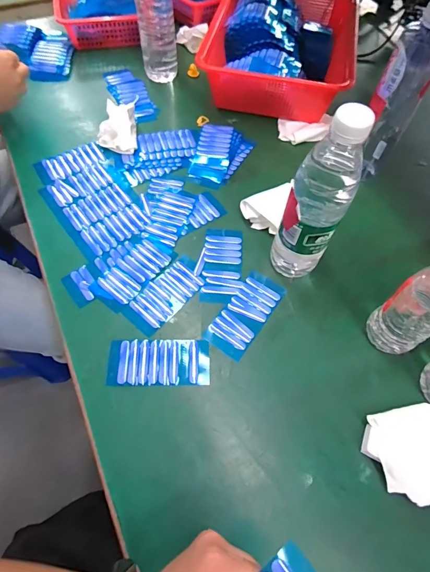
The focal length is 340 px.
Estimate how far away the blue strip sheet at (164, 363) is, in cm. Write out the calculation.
Edges: (108, 362), (209, 362)
True size ≈ 12.2 cm
Apparent size = 209 - 108 = 101 px
Depth = focal length * true size / apparent size = 340 * 12.2 / 101 = 41.1 cm
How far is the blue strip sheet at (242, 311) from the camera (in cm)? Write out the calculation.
Edges: (258, 273), (210, 344)
True size ≈ 11.2 cm
Apparent size = sqrt((258 - 210)^2 + (344 - 273)^2) = 86 px
Depth = focal length * true size / apparent size = 340 * 11.2 / 86 = 44.3 cm
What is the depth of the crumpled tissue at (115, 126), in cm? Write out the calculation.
Edges: (111, 100), (111, 151)
True size ≈ 8.7 cm
Apparent size = 151 - 100 = 51 px
Depth = focal length * true size / apparent size = 340 * 8.7 / 51 = 58.0 cm
